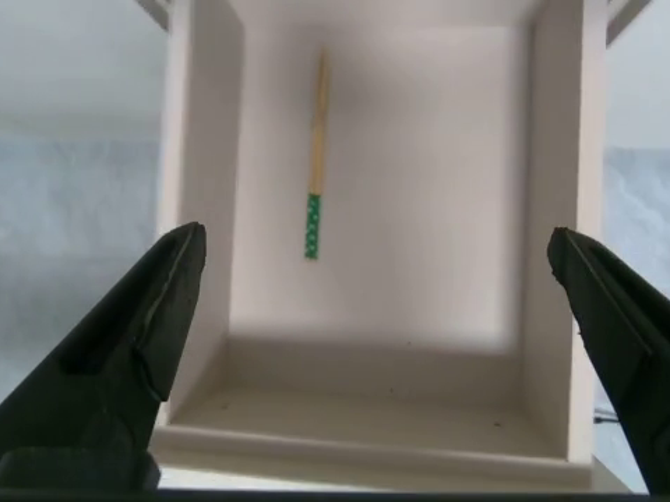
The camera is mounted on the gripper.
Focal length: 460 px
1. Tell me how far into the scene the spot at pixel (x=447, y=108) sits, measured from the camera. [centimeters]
~48.3cm.
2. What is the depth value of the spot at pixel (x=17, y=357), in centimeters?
~98.2cm.
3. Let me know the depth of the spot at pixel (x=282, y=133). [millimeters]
~507mm.
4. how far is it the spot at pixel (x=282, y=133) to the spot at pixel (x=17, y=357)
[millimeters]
~858mm.
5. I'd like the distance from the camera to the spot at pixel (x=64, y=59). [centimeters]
~45.0cm.
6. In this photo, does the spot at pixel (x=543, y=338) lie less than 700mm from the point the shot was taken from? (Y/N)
Y.
